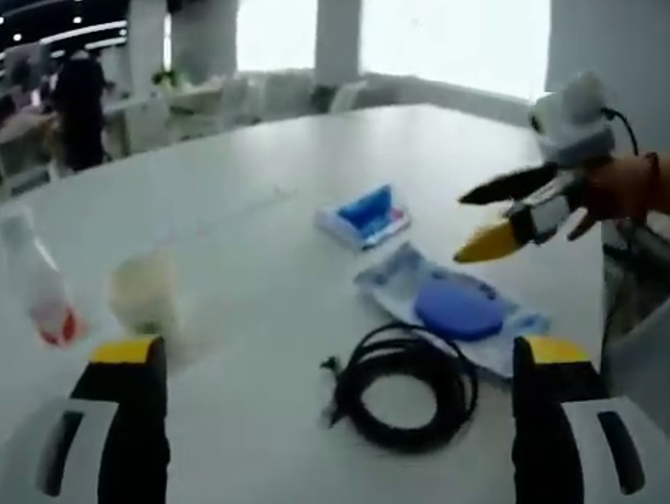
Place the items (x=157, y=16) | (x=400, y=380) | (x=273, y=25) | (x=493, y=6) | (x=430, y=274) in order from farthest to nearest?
1. (x=157, y=16)
2. (x=273, y=25)
3. (x=493, y=6)
4. (x=430, y=274)
5. (x=400, y=380)

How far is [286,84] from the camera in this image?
2208 mm

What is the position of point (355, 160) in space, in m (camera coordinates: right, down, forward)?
(0.053, -0.232, 0.752)

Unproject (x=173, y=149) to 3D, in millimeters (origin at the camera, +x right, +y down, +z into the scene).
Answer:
(-524, -314, 841)

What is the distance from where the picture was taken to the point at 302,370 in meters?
0.265

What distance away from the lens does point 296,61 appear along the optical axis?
9.995 feet

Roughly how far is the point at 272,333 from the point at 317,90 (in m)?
2.573

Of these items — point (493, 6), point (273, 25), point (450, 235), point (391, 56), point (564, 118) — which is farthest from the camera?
point (273, 25)

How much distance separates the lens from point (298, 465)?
0.188 metres

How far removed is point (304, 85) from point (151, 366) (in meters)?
2.647

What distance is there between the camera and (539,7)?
1250 mm

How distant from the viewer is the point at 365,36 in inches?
92.89

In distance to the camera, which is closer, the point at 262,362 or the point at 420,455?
the point at 420,455

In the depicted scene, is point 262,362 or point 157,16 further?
point 157,16

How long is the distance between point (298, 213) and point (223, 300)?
22.3cm

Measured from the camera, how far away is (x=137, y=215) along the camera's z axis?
1.578ft

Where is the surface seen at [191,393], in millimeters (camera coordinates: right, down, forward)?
(-125, 130, 229)

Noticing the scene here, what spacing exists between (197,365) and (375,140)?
878 millimetres

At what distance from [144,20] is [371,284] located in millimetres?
5931

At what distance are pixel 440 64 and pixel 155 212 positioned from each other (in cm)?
244.2

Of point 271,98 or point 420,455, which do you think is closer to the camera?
point 420,455

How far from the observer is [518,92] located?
68.26 inches

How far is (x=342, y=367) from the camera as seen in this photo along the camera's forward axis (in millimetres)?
268
